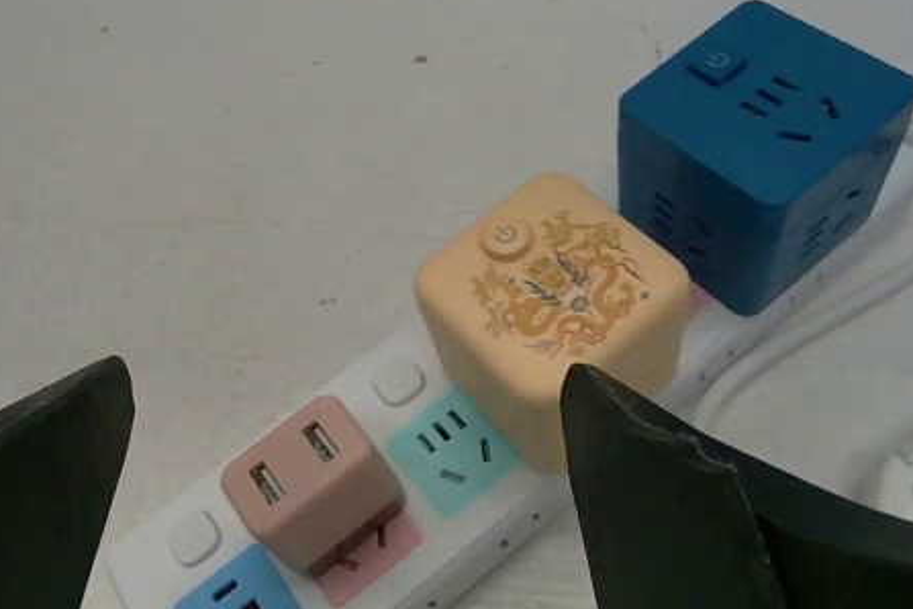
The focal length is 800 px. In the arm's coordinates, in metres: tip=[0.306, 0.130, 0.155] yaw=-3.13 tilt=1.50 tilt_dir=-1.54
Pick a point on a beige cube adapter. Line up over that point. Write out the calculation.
Beige cube adapter: at (552, 283)
Where the gripper would land: (454, 561)
Gap right in the image ≈ 0.041 m
Gap up in the image ≈ 0.051 m
Image right, in the arm's axes = (cos(yaw), sin(yaw)) = (cos(-3.13), sin(-3.13)) = (-1.000, -0.012)
Image up, in the arm's axes = (-sin(yaw), cos(yaw)) = (0.012, -1.000)
Move = gap right × image right + gap up × image up = 0.041 × (-1.000, -0.012) + 0.051 × (0.012, -1.000) = (-0.040, -0.051) m
Goal = tip + move = (0.306, 0.130) + (-0.040, -0.051) = (0.266, 0.079) m
Length of the move = √((-0.040)² + (-0.051)²) = 0.065 m
Lined up before the move (within 0.02 m)? 0.065 ≥ 0.02, so no
